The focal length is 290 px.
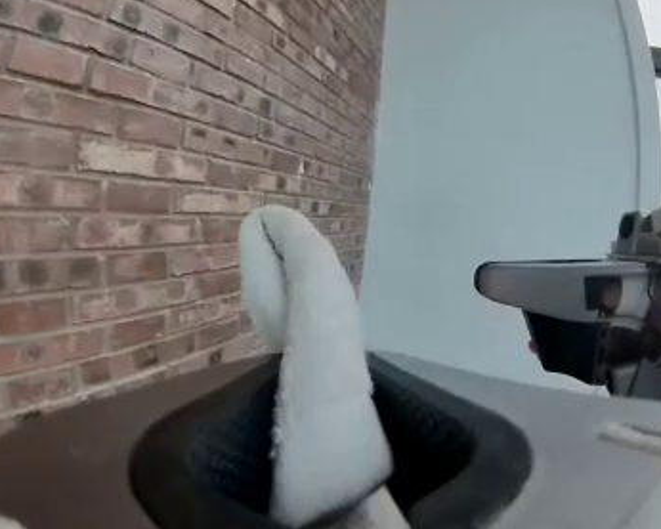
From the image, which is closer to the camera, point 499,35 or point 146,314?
point 146,314

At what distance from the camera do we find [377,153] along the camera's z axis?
3.910ft

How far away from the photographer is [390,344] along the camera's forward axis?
4.255 feet

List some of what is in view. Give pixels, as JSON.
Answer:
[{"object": "cloth", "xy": [314, 379]}]

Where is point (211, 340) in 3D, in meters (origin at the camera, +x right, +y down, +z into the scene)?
(-0.264, 0.177, 0.620)

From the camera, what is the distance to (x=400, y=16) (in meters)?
1.009

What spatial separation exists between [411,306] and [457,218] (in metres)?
0.415

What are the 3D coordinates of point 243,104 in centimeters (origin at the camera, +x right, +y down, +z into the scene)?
(-18.8, -34.1, 53.9)

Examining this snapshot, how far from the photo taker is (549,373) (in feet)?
3.211

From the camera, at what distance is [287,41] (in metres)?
0.589

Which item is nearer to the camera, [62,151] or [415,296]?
[62,151]

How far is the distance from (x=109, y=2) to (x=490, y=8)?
1355 millimetres

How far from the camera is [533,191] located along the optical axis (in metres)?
0.924

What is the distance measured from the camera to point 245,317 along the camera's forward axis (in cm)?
70.2

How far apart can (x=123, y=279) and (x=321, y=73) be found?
0.759m

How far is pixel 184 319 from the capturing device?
544 millimetres

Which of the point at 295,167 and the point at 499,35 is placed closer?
the point at 295,167

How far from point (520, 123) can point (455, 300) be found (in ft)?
2.435
